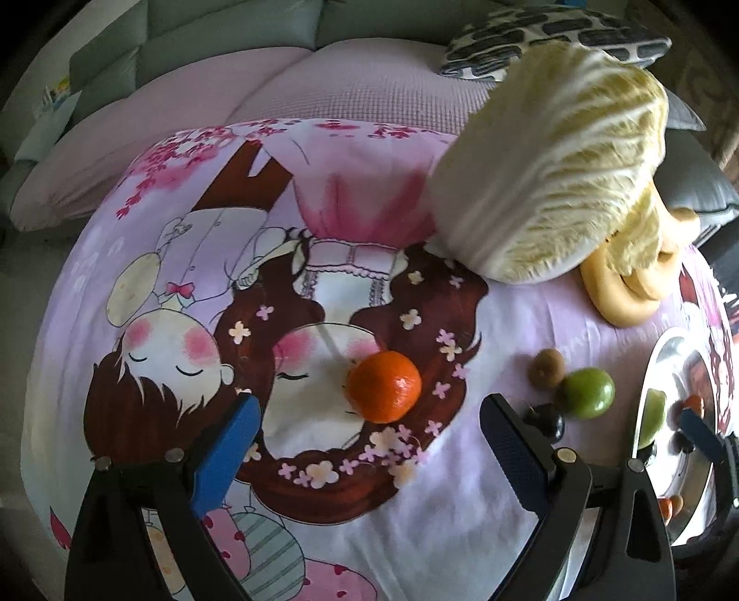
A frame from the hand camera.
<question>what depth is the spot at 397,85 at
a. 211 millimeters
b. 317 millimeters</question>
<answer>b</answer>
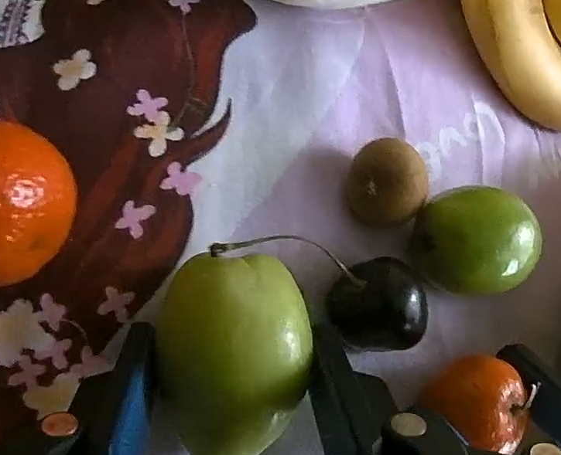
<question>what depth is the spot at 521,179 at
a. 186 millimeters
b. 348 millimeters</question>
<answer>a</answer>
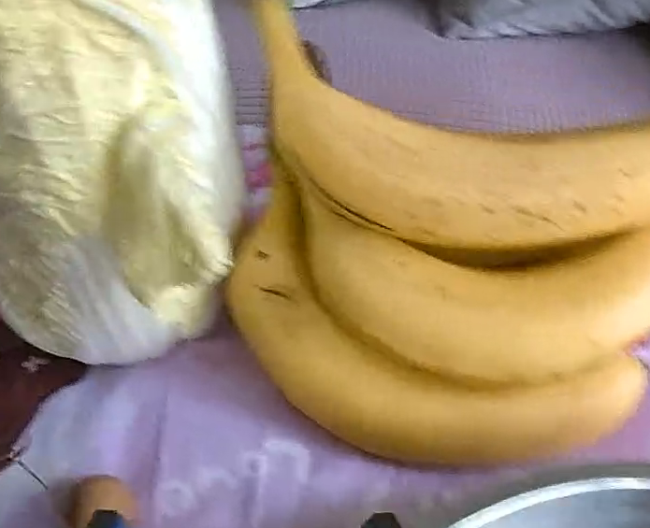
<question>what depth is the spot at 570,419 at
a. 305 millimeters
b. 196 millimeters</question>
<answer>b</answer>
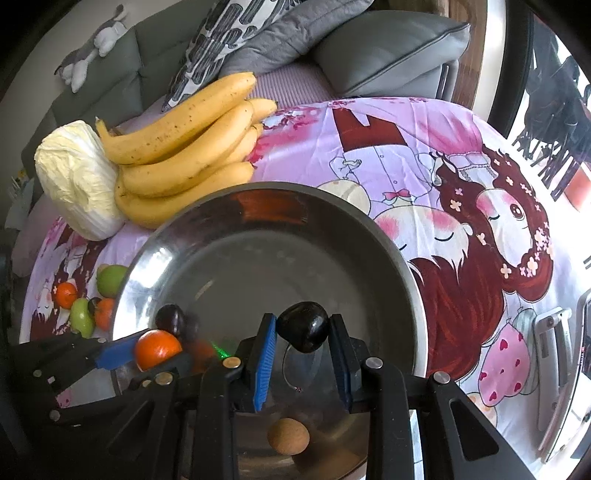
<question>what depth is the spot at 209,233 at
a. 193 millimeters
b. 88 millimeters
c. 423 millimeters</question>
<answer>a</answer>
